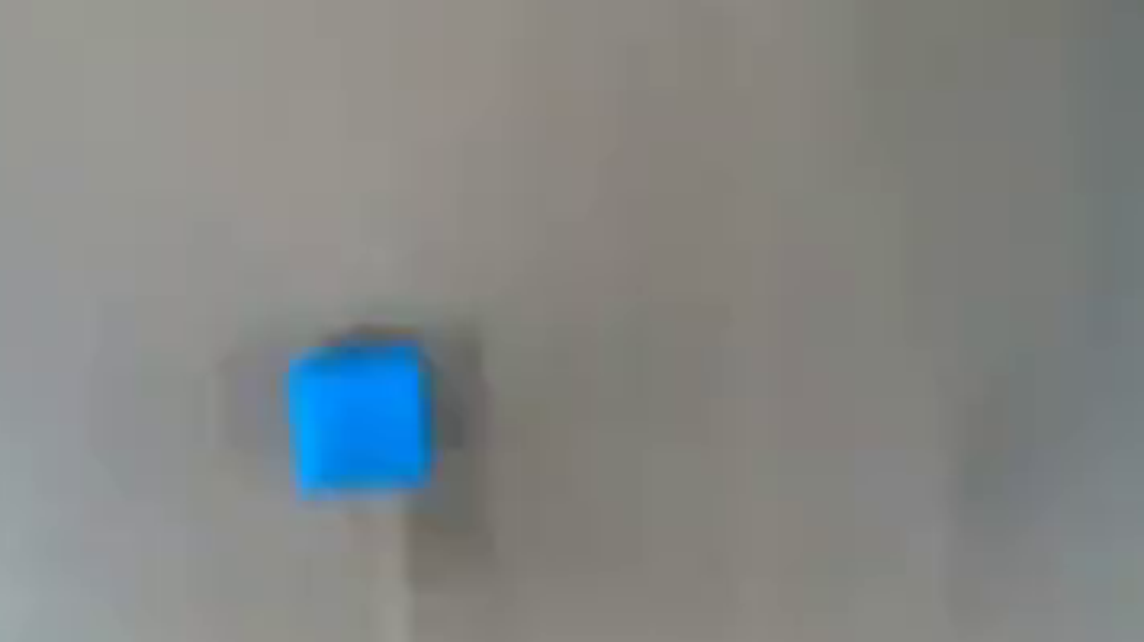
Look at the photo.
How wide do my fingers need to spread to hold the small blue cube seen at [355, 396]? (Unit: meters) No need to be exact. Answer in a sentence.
The width across the small blue cube seen at [355, 396] works out to 0.02 m.
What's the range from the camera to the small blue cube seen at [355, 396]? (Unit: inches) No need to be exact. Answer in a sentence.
The depth of the small blue cube seen at [355, 396] is 8 in.
